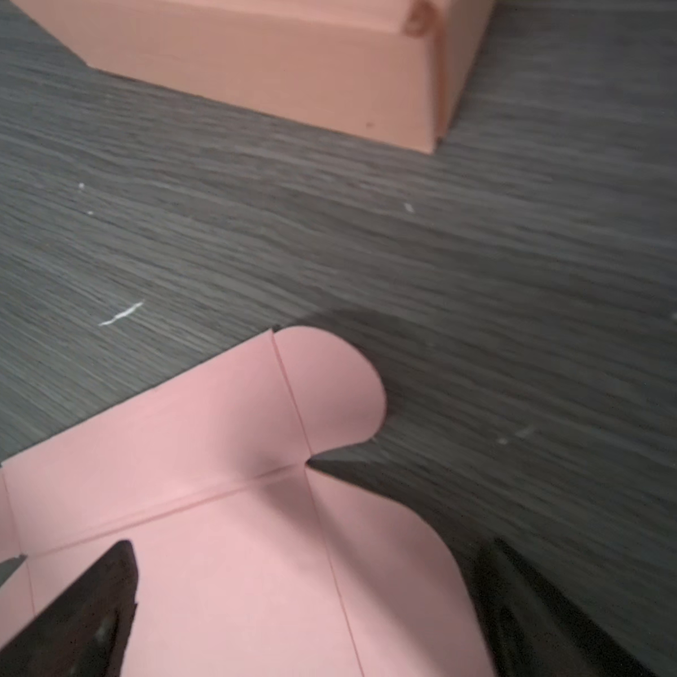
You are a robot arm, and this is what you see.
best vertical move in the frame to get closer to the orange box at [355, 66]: up
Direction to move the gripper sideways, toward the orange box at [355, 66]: right.
